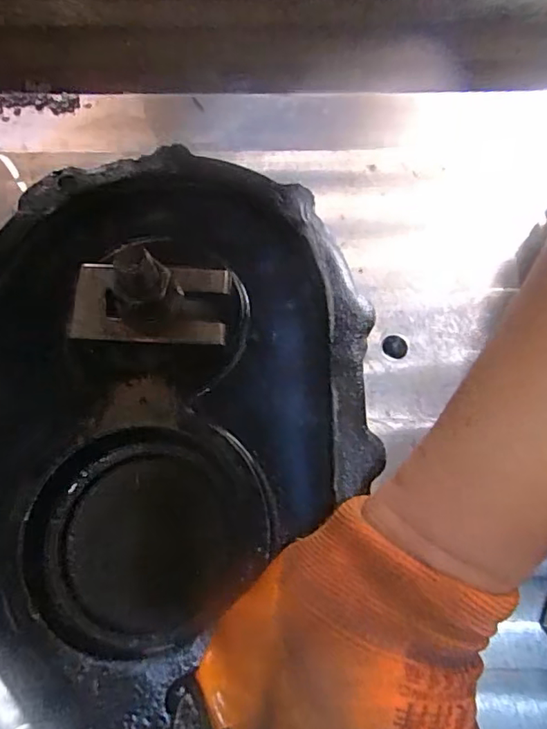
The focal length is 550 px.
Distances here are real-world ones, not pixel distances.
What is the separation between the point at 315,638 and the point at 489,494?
72mm

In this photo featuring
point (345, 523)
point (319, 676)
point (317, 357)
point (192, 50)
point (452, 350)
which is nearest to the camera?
point (319, 676)

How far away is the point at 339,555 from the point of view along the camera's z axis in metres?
0.188

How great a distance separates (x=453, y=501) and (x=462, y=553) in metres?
0.018

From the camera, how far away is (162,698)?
214 millimetres

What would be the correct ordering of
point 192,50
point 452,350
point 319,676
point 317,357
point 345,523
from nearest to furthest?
point 319,676 < point 345,523 < point 317,357 < point 452,350 < point 192,50

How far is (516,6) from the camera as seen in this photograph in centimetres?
54.2

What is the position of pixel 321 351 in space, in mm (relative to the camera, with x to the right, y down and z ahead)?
(23, -6, 263)

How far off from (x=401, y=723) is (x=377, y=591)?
0.127 ft

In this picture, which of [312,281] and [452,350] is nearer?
[312,281]

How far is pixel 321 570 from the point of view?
188 mm

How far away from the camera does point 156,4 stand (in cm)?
58.2

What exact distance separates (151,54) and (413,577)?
0.623 m

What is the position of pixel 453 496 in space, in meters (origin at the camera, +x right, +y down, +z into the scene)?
(0.056, 0.041, 0.170)

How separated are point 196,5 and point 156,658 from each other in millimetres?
613

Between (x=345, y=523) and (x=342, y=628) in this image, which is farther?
(x=345, y=523)

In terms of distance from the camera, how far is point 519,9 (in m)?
0.544

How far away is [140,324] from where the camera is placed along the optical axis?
258 mm

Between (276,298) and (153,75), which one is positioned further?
(153,75)

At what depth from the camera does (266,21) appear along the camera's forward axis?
587mm

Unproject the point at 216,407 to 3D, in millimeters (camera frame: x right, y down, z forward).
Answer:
(-27, 20, 259)

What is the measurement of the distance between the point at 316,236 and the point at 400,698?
0.208m

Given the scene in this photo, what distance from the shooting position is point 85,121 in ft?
1.372
